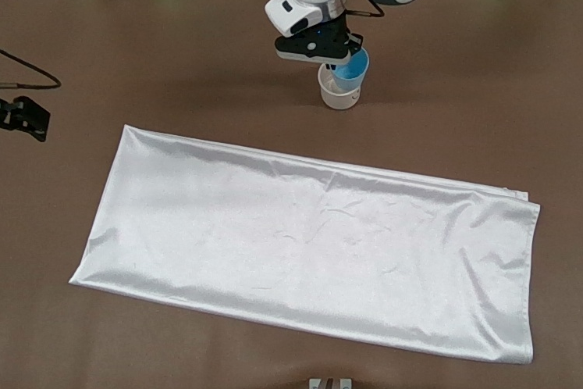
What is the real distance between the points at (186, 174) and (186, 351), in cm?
35.7
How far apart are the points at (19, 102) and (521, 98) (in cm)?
97.2
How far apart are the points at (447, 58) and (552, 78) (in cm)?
23.9
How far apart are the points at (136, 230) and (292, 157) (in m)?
0.357
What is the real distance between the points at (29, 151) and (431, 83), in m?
0.907
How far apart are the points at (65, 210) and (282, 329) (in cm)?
52.3
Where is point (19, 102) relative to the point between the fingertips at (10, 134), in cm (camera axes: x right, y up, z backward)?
6.8, 3.9, 9.2
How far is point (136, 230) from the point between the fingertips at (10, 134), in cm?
37.4
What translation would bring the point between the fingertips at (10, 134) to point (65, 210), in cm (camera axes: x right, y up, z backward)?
-8.7, -15.3, -33.4
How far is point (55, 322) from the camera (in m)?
1.013
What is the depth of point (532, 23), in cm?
121.6
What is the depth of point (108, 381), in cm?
97.0
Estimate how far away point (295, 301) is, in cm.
101.1
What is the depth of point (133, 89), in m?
1.183
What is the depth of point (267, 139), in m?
1.132
